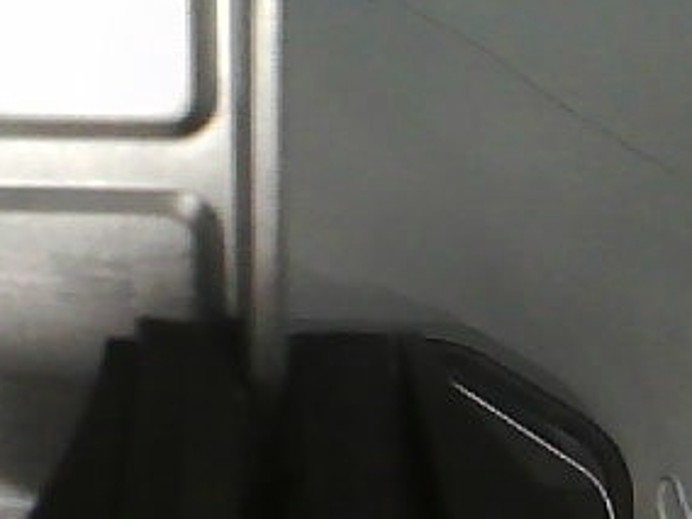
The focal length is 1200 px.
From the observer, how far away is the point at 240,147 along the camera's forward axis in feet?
0.368

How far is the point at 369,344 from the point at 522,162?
2.930ft

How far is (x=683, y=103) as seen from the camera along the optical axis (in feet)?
3.175

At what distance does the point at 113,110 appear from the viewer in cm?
11.3

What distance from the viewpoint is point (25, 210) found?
120 mm

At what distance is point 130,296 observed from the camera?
12.2 centimetres

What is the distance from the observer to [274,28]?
0.107m

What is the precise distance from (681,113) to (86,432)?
92.7 centimetres

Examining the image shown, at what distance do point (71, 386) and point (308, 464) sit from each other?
0.045 m

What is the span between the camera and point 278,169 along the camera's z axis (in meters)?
0.113

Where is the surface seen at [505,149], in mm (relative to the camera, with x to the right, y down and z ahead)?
(129, -89, 985)

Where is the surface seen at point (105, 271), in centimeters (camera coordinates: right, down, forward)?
(-2.4, 0.1, 12.2)

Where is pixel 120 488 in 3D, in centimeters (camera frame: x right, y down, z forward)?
(-1.6, 1.7, 9.0)

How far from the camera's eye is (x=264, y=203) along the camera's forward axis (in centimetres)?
11.3

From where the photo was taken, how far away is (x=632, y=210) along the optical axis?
38.95 inches
